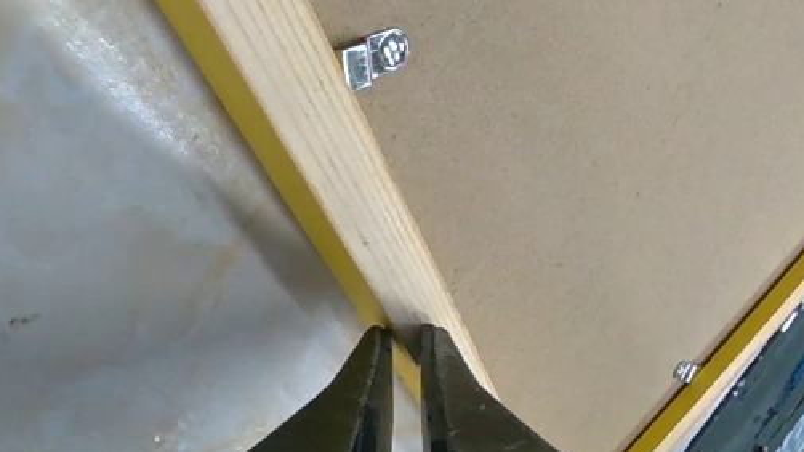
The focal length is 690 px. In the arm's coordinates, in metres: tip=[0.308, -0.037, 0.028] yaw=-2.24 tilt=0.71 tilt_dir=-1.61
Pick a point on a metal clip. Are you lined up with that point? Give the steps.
Metal clip: at (378, 55)
Going straight down, the gripper lands at: (407, 346)
Gap right in the picture ≈ -0.002 m
Gap up in the picture ≈ 0.060 m
Picture right, in the arm's axes = (cos(yaw), sin(yaw)) = (cos(-2.24), sin(-2.24)) = (-0.620, -0.784)
Picture up, in the arm's axes = (-sin(yaw), cos(yaw)) = (0.784, -0.620)
Move = gap right × picture right + gap up × picture up = -0.002 × (-0.620, -0.784) + 0.060 × (0.784, -0.620) = (0.048, -0.036) m
Goal = tip + move = (0.308, -0.037) + (0.048, -0.036) = (0.356, -0.073) m
Distance to move = √(0.048² + (-0.036)²) = 0.060 m
Lined up (within 0.02 m)? 0.060 ≥ 0.02, so no
